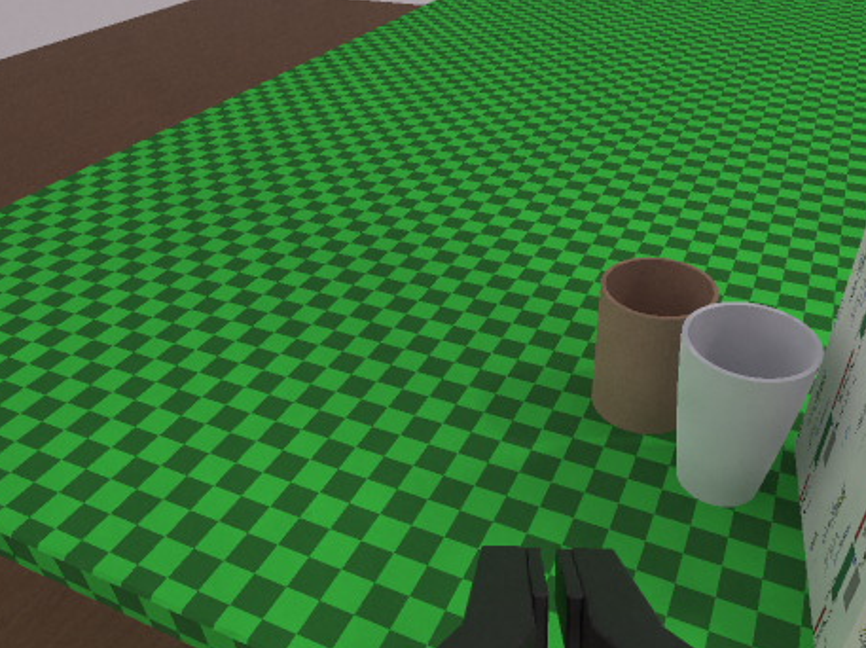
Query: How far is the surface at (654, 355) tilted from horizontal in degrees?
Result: 89
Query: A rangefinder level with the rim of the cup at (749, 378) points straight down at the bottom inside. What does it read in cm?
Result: 8.4
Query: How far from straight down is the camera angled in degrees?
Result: 55
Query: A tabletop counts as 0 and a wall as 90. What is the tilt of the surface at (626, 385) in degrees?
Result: 89
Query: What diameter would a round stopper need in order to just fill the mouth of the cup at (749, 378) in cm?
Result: 5.7
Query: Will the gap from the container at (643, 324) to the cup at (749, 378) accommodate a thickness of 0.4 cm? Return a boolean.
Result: True
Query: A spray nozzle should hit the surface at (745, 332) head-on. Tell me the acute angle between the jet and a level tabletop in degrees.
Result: 5
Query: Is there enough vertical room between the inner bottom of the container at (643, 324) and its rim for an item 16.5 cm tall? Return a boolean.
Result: False
